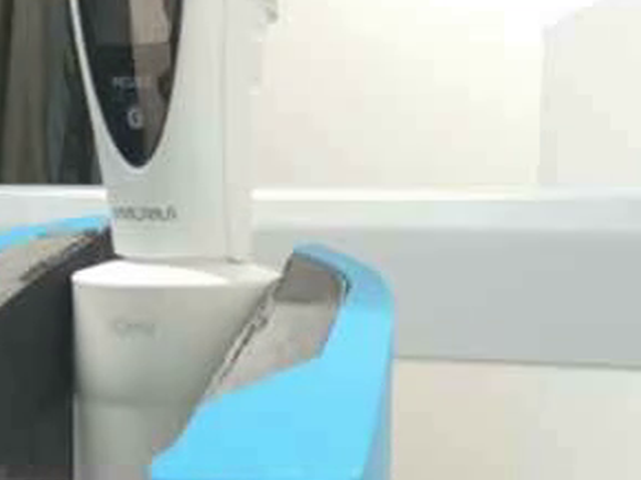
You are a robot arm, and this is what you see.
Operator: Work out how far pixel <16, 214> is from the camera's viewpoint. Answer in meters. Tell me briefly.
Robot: The distance between the lens and pixel <16, 214> is 0.343 m.
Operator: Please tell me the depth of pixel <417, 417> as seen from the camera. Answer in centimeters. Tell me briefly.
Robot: The estimated depth of pixel <417, 417> from the camera is 112.5 cm.
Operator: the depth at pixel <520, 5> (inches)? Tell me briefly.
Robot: From where the picture was taken, pixel <520, 5> is about 41.1 in away.
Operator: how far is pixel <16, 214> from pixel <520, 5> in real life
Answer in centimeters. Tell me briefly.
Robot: The segment joining pixel <520, 5> and pixel <16, 214> has a length of 81.2 cm.
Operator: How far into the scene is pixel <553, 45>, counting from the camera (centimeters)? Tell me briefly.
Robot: Pixel <553, 45> is at a depth of 49.2 cm.
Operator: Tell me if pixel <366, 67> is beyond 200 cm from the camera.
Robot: nope
